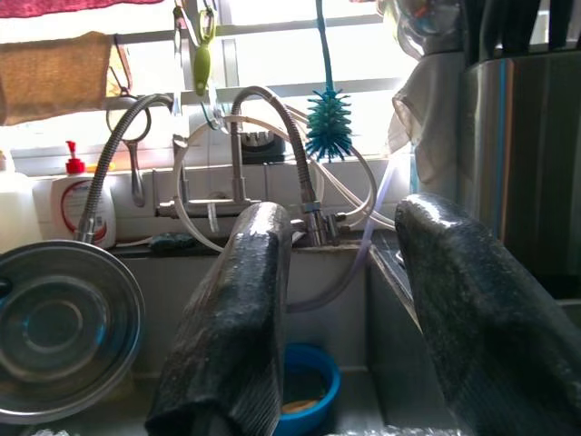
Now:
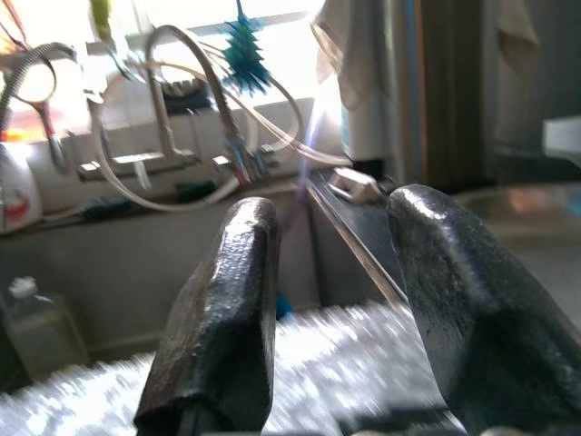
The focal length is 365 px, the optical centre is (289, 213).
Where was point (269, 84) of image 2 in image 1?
[349, 153]
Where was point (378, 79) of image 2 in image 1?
[456, 157]
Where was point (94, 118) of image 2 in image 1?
[177, 160]
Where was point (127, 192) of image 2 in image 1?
[195, 231]
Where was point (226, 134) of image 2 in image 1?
[303, 197]
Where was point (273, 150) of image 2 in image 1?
[345, 214]
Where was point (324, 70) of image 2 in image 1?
[398, 137]
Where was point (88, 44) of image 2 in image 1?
[182, 94]
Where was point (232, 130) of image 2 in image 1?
[310, 194]
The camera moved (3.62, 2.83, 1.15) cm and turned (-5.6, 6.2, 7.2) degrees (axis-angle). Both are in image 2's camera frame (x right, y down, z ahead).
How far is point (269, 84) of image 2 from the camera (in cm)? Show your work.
Same point in image 1: (349, 153)
Lens distortion: small
Without the rotation = (349, 153) rotated by (5.6, -6.2, -7.2) degrees = (300, 112)
Shift in x = 300 - 269 = 31 px
Pixels from centre = 300 - 289 = 11 px
Depth = (focal length × move right - pixels from centre × move ahead) / shift = (365 × 3.62 - 11 × 1.15) / 31 = (1321.3 - 12.65) / 31 = 1308.65 / 31 = 42.2 cm
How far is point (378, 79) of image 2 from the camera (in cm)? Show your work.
Same point in image 1: (456, 157)
Lens distortion: small
Without the rotation = (456, 157) rotated by (5.6, -6.2, -7.2) degrees = (403, 105)
Shift in y = 105 - 79 = 26 px
Pixels from centre = 105 - 213 = -108 px
Depth = (focal length × move down - pixels from centre × move ahead) / shift = (365 × 2.83 - (-108) × 1.15) / 26 = (1032.95 - (-124.2)) / 26 = 1157.15 / 26 = 44.5 cm
